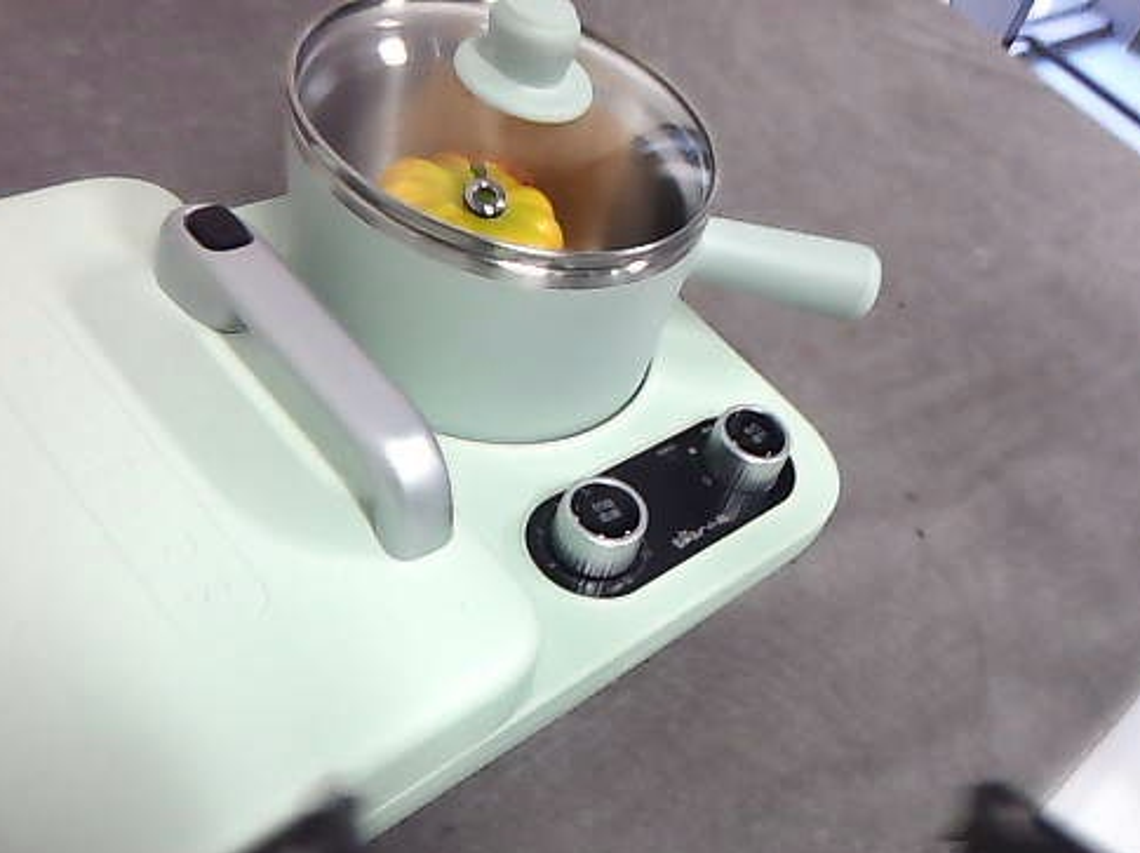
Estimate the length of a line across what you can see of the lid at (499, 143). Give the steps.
Physical span ~ 15.2 cm
Edge pixels: (297, 143), (708, 143)
Span in the image = 708 - 297 = 411 px
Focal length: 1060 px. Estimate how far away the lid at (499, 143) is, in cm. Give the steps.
Distance = focal length * physical span / span in the image = 1060 * 15.2 / 411 = 39.2 cm
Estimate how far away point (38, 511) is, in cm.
30.7
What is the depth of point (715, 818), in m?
0.41
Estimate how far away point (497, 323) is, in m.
0.37
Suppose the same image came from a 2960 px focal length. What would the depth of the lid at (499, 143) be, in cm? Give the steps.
Distance = focal length * physical span / span in the image = 2960 * 15.2 / 411 = 109.5 cm
